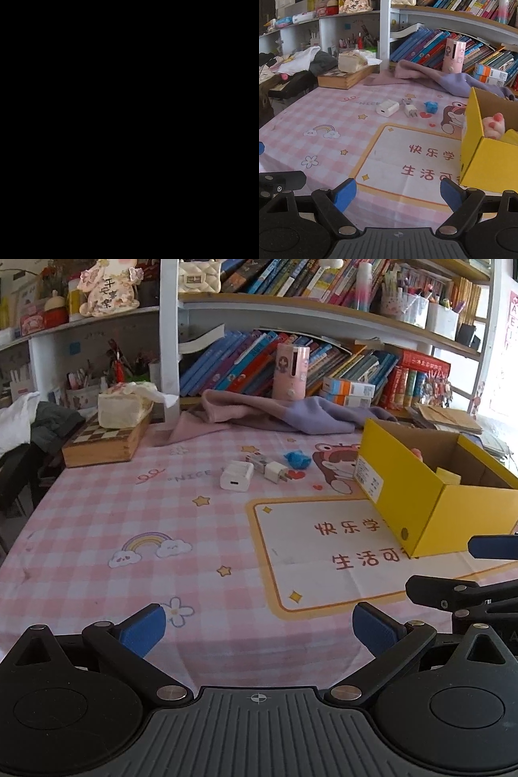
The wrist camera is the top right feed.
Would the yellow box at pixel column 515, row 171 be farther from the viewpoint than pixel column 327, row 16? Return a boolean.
False
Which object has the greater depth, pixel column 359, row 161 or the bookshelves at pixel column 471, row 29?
I think the bookshelves at pixel column 471, row 29.
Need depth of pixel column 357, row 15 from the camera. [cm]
It's 91.8 centimetres away.
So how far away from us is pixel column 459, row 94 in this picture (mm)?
598 millimetres.
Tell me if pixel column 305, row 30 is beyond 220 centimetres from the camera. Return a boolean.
False
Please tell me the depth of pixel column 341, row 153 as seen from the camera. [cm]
36.1 centimetres or so.
